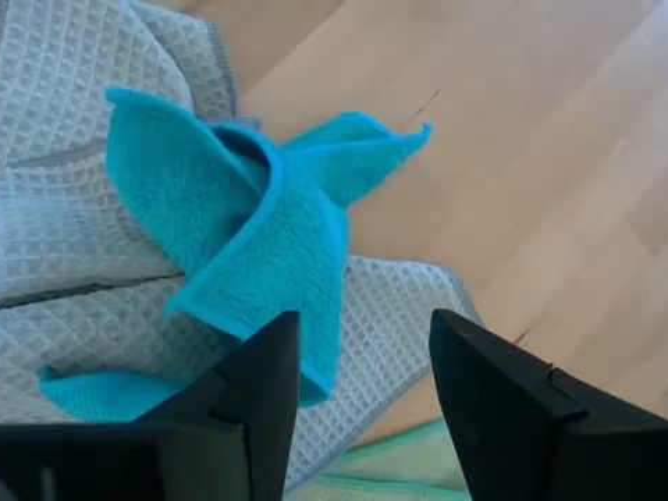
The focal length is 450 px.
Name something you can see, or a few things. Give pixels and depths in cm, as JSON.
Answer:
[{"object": "teal towel", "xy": [251, 230], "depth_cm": 15.4}, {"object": "light grey waffle-weave towel", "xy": [0, 224], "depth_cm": 18.3}]

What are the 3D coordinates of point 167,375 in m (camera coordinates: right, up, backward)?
(-0.075, -0.056, -0.199)

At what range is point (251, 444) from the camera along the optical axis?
5.8 centimetres

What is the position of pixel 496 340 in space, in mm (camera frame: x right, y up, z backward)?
(30, -17, -84)

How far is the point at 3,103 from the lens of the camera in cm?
20.6

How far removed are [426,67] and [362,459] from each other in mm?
247

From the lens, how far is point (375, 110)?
0.27 meters

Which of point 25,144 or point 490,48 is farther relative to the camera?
point 490,48

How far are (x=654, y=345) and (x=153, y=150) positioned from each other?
38.8 centimetres

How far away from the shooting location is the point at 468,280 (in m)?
0.30

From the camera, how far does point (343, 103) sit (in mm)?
260

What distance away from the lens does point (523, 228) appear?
1.004 feet

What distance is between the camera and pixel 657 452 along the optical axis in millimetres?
42

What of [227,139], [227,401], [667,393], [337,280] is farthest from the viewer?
[667,393]

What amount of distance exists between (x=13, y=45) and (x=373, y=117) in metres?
0.18

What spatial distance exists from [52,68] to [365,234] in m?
0.18

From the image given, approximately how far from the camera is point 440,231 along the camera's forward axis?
0.29m

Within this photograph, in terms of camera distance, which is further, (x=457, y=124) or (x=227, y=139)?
(x=457, y=124)
